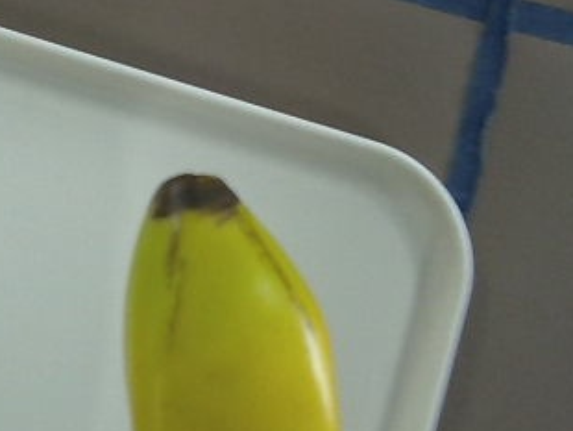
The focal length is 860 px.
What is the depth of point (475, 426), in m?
0.250
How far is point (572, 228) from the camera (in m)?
0.253
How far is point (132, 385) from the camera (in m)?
0.156
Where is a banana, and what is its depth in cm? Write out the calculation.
Location: (228, 356)
Edge pixels: (128, 377), (331, 362)
Size in the image = √((331 − 128)² + (377 − 362)²) = 204 px
True size ≈ 3.7 cm
Depth = focal length × true size ÷ size in the image = 860 × 3.7 ÷ 204 = 15.6 cm
